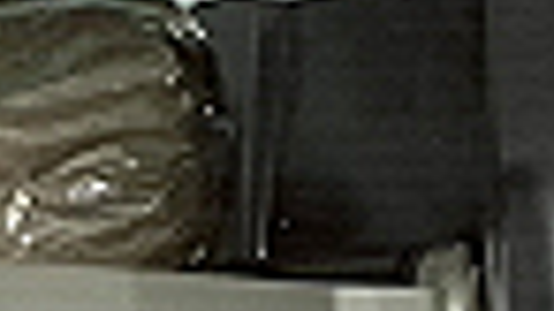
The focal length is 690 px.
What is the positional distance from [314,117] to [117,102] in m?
0.173

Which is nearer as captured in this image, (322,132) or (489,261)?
(489,261)

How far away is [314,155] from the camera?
0.487 m

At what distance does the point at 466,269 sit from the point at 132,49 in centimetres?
20.5

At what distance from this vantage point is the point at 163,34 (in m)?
0.387

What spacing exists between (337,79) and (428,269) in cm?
20.5

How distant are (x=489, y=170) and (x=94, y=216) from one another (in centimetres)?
23.0

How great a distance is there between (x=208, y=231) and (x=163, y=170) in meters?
0.047

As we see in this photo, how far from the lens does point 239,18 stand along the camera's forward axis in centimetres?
55.4

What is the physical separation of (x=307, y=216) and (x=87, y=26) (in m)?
0.184

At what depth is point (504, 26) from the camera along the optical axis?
0.430 meters

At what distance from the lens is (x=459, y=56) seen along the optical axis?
0.460m

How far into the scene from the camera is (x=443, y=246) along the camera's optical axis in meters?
0.349

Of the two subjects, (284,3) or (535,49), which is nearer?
(535,49)

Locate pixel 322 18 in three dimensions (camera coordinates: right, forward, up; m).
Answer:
(0.036, 0.533, 0.103)

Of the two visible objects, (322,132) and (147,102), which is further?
(322,132)

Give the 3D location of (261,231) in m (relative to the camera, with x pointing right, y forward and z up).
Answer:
(-0.010, 0.484, -0.054)

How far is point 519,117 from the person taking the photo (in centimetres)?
40.7

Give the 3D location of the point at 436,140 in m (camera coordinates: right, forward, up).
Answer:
(0.104, 0.442, 0.010)

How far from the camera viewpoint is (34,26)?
1.237 feet

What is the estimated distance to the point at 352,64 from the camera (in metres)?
0.500
